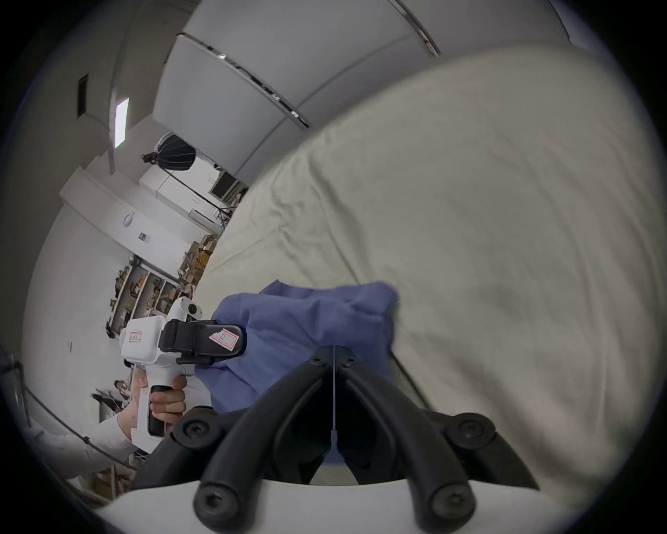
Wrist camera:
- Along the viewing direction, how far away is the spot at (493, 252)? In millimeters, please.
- 114 millimeters
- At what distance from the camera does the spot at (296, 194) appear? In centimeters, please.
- 40.4 centimeters
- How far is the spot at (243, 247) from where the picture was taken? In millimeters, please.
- 502 millimeters
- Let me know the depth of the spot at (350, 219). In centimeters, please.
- 23.9 centimeters
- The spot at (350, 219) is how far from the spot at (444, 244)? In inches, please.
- 4.8 inches
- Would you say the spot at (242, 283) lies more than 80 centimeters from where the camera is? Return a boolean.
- False
